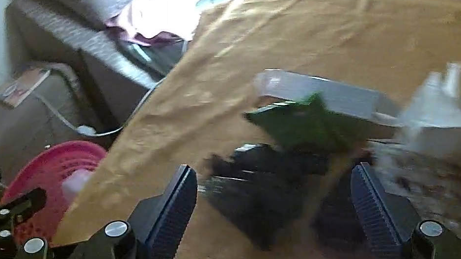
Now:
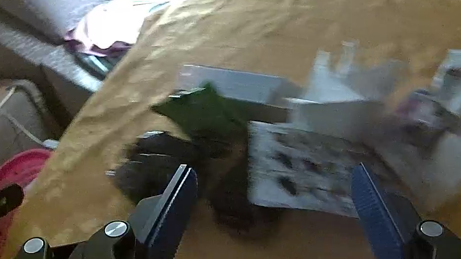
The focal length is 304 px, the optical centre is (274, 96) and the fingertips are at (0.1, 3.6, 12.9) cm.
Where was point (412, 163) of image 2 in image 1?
out of view
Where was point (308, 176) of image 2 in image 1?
[424, 200]
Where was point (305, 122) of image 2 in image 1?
[418, 144]
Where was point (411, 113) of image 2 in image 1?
out of view
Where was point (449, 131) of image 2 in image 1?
out of view
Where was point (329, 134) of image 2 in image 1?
[434, 156]
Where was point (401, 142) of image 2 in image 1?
out of view
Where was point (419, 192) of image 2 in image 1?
out of view
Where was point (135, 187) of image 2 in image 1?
[240, 209]
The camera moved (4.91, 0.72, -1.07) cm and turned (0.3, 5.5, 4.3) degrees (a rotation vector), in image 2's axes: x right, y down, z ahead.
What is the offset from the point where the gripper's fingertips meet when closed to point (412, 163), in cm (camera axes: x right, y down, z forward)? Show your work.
Match in image 1: out of view, so can't triangulate
Estimated depth ≈ 16.4 cm
Right of the camera ≈ 8.2 cm
Down from the camera ≈ 4.0 cm
From the fingertips = (right, down, depth) − fingertips = (8.2, 4.0, 16.4) − (0.1, 3.6, 12.9) = (8.1, 0.4, 3.5) cm
Between the fingers? no
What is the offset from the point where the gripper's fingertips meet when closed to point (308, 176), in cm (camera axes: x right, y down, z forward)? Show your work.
Match in image 1: (424, 200)
Lens distortion: too large to triangulate
Estimated depth ≈ 15.2 cm
Right of the camera = (x − centre x) × depth / focal length = (308 − 274) × 15.2 / 304 = 1.7 cm
Down from the camera = (y − centre y) × depth / focal length = (176 − 96) × 15.2 / 304 = 4.0 cm
From the fingertips = (right, down, depth) − fingertips = (1.7, 4.0, 15.2) − (0.1, 3.6, 12.9) = (1.6, 0.4, 2.3) cm
Between the fingers? no
